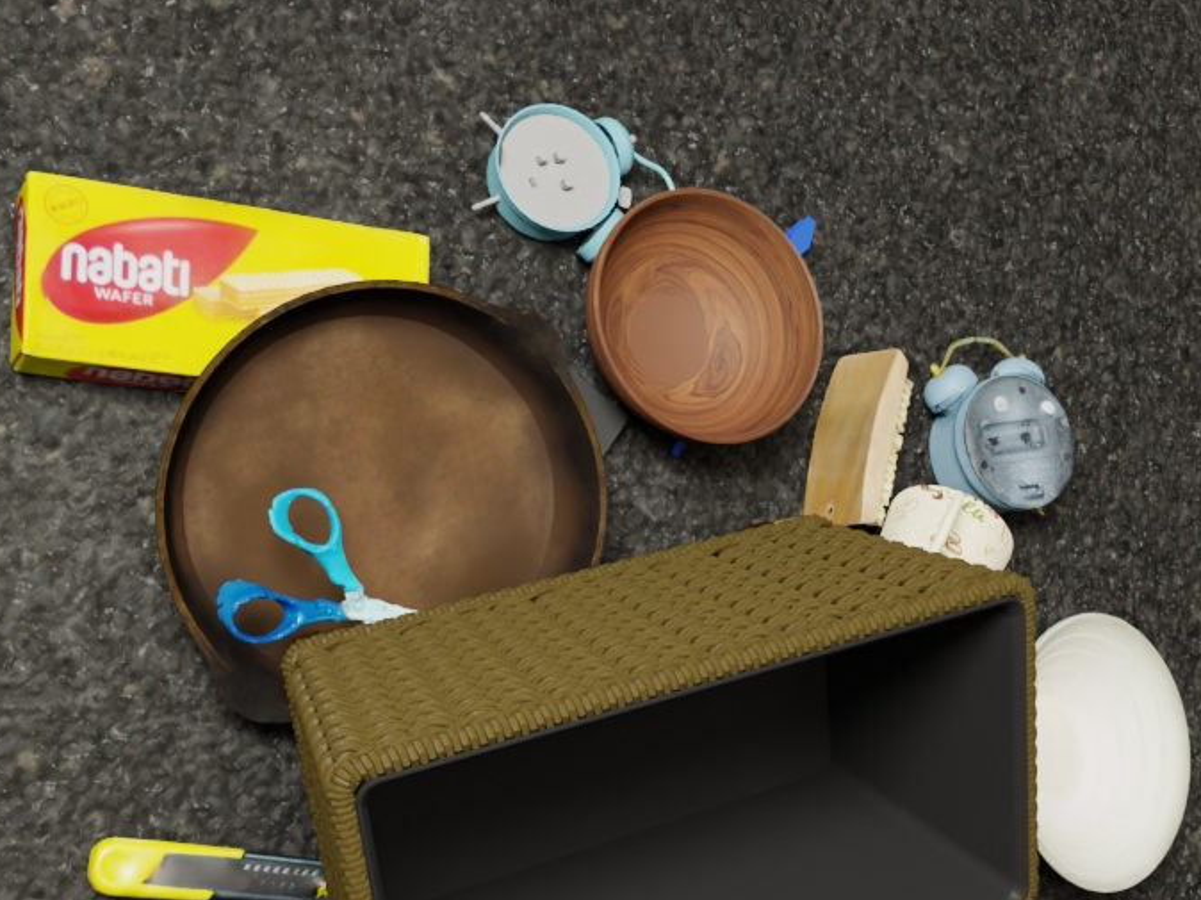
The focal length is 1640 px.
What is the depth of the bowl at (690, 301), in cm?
95.1
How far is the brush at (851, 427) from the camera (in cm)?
101.6
